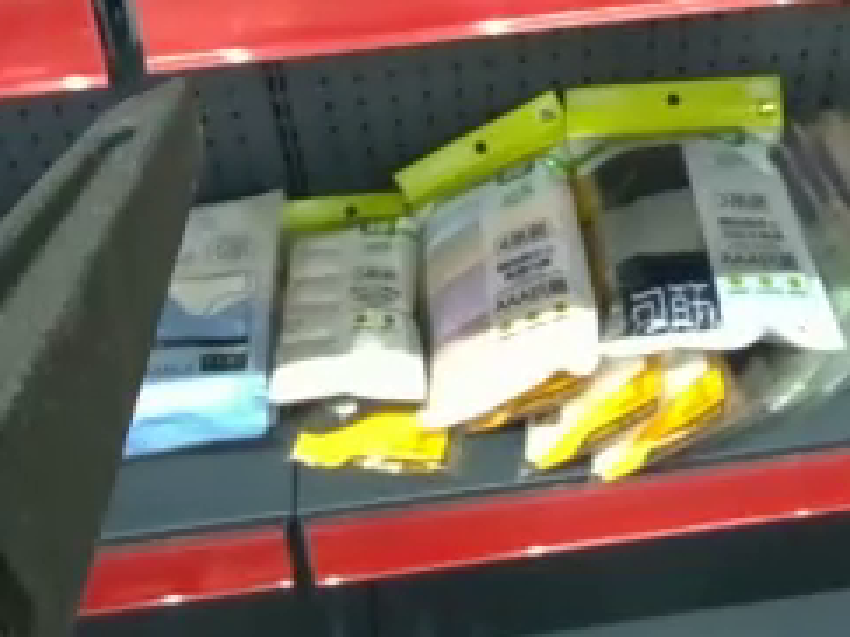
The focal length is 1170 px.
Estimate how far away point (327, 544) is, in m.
0.71
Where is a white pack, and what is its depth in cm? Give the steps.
Position in the image: (351, 351)
Opposite edges: (285, 300), (415, 296)
Size in the image = √((415 − 285)² + (300 − 296)²) = 130 px
Actual size ≈ 8.5 cm
Distance = focal length × actual size / size in the image = 1170 × 8.5 / 130 = 76.5 cm
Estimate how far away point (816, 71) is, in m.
0.93
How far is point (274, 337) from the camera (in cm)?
76.6
